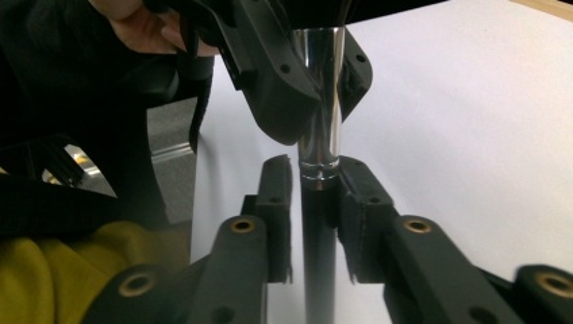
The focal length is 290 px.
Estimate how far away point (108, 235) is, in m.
0.319
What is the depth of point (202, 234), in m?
0.239
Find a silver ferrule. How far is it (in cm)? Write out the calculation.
Position in the image: (316, 43)
Endpoints: (318, 29), (318, 189)
Apparent size = 189 - 29 = 160 px
Real size ≈ 4.2 cm
Distance from the camera = focal length * real size / apparent size = 290 * 4.2 / 160 = 7.6 cm
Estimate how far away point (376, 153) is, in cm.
27.4
